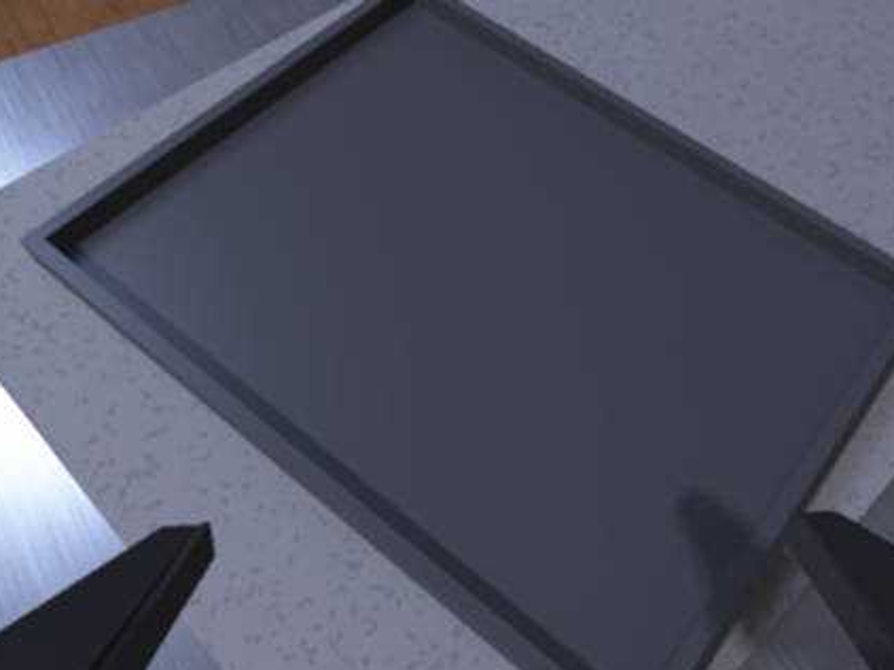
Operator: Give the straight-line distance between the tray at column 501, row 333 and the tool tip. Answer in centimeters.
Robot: ~17.7 cm.
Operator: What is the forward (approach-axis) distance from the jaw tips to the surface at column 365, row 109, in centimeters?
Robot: ~25.3 cm.
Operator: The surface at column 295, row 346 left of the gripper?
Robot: Yes.
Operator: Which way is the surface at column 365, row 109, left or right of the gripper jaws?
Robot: Left.
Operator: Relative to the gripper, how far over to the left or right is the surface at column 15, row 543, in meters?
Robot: 0.148 m left.
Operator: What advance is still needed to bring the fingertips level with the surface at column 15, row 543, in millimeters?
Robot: ~116 mm.
